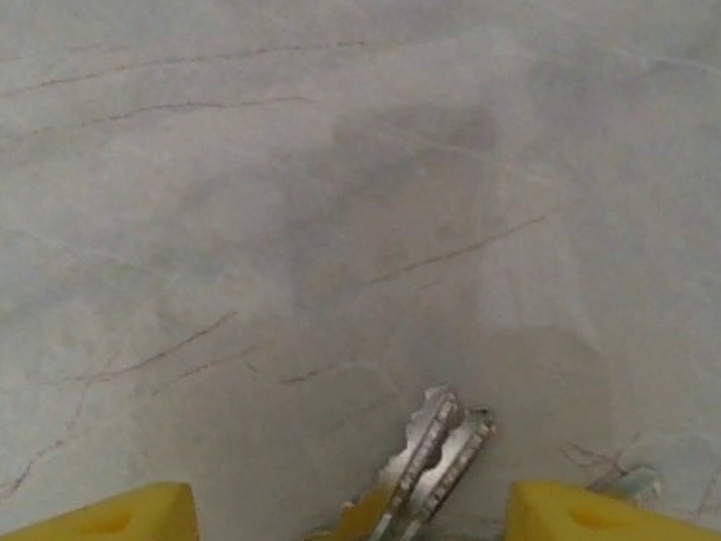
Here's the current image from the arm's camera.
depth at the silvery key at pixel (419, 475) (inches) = 4.1
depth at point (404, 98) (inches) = 3.9
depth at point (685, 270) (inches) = 4.0
